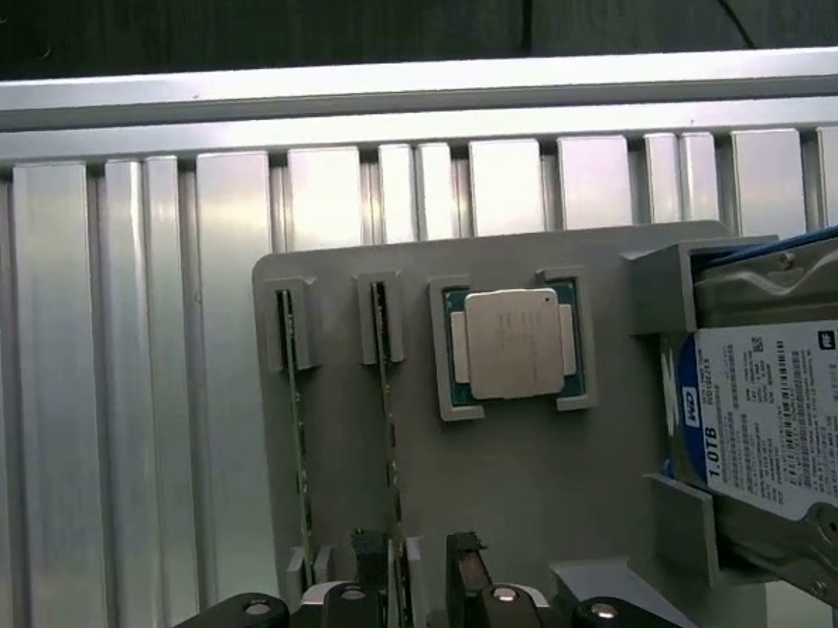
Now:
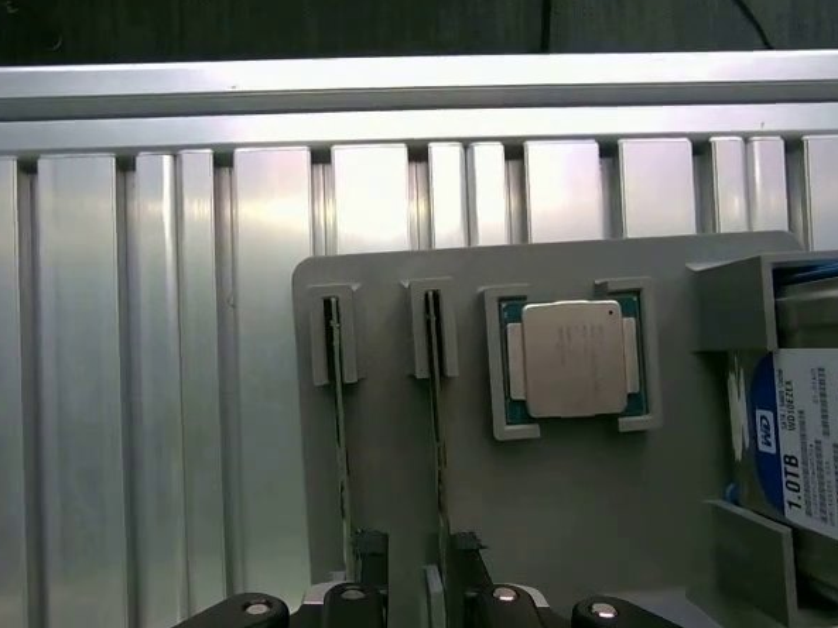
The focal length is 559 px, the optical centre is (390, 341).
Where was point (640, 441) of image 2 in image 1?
[580, 419]
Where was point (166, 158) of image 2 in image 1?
[133, 165]
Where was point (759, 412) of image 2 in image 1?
[685, 389]
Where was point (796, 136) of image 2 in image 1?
[724, 131]
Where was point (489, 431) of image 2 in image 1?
[436, 412]
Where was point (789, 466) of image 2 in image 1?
[709, 438]
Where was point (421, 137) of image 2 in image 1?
[372, 140]
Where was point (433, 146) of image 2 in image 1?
[383, 148]
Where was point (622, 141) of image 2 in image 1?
[561, 140]
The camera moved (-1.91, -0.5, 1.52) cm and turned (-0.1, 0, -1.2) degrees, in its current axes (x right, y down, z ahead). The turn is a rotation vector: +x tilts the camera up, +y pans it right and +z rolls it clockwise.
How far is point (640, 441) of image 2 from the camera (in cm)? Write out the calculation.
Match in image 1: (580, 419)
Lens distortion: small
With the camera's turn undone = (580, 419) rotated by (0.1, 0, 1.2) degrees = (578, 422)
Disparity in x = 578 - 640 = -62 px
Pixels from centre = 578 - 390 = 188 px
Depth = (focal length × move right - pixels from centre × move ahead) / disparity = (559 × (-1.91) - 188 × 1.52) / (-62) = (-1067.69 - 285.76) / (-62) = -1353.45 / (-62) = 21.8 cm
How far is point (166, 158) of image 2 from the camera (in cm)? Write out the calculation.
Match in image 1: (133, 165)
Lens distortion: small
With the camera's turn undone = (133, 165) rotated by (0.1, 0, 1.2) degrees = (137, 159)
Disparity in x = 137 - 166 = -29 px
Pixels from centre = 137 - 390 = -253 px
Depth = (focal length × move right - pixels from centre × move ahead) / disparity = (559 × (-1.91) - (-253) × 1.52) / (-29) = (-1067.69 - (-384.56)) / (-29) = -683.13 / (-29) = 23.6 cm
